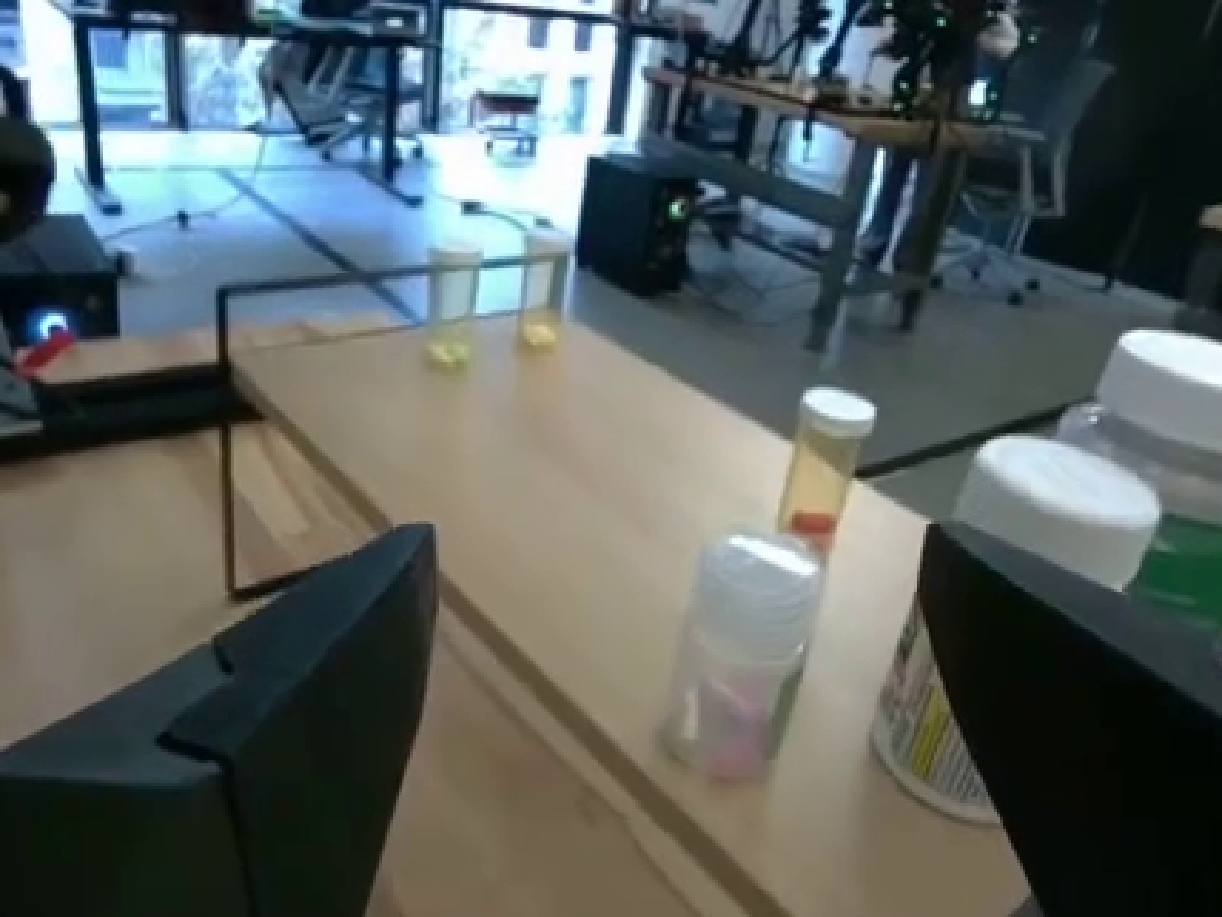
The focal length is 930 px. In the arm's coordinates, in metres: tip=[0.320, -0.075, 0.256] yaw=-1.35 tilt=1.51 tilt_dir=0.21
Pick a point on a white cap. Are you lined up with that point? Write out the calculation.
White cap: at (1186, 388)
Where the gripper would land if lowered straight down: below the picture
Gap right in the picture ≈ 0.140 m
Gap up in the picture ≈ 0.130 m
Picture right, in the arm's axes = (cos(yaw), sin(yaw)) = (cos(-1.35), sin(-1.35)) = (0.219, -0.976)
Picture up, in the arm's axes = (-sin(yaw), cos(yaw)) = (0.976, 0.219)
Move = gap right × picture right + gap up × picture up = 0.140 × (0.219, -0.976) + 0.130 × (0.976, 0.219) = (0.158, -0.108) m
Goal = tip + move = (0.320, -0.075) + (0.158, -0.108) = (0.478, -0.183) m
Distance to move = √(0.158² + (-0.108)²) = 0.191 m
Lined up (within 0.02 m)? 0.191 ≥ 0.02, so no
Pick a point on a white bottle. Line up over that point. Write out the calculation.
White bottle: at (750, 619)
Where the gripper would land if lowered straight down: below the picture
Gap right in the picture ≈ 0.034 m
Gap up in the picture ≈ 0.102 m
Picture right, in the arm's axes = (cos(yaw), sin(yaw)) = (cos(-1.35), sin(-1.35)) = (0.219, -0.976)
Picture up, in the arm's axes = (-sin(yaw), cos(yaw)) = (0.976, 0.219)
Move = gap right × picture right + gap up × picture up = 0.034 × (0.219, -0.976) + 0.102 × (0.976, 0.219) = (0.107, -0.011) m
Goal = tip + move = (0.320, -0.075) + (0.107, -0.011) = (0.427, -0.086) m
Distance to move = √(0.107² + (-0.011)²) = 0.108 m
Lined up to begin with (within 0.02 m)? 0.108 ≥ 0.02, so no
